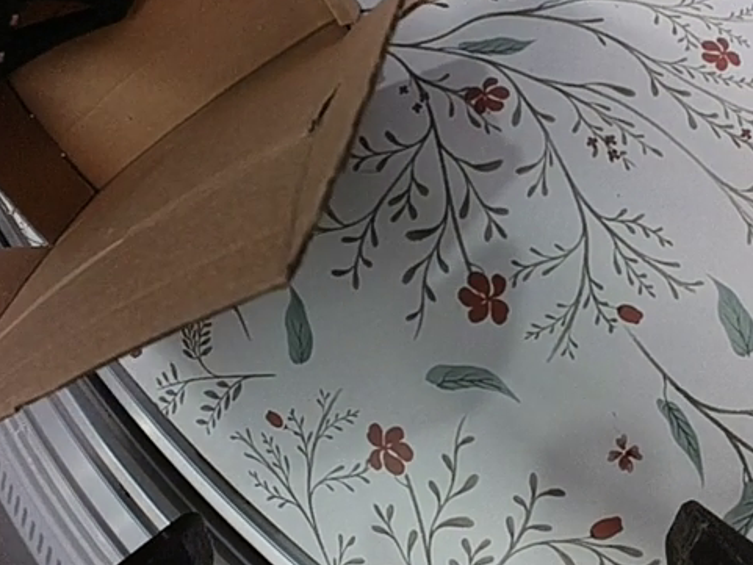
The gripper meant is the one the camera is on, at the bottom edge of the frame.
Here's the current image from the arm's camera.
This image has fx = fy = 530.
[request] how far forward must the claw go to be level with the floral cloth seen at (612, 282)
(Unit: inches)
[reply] ~3.4in
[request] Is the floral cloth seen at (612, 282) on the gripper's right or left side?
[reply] Right
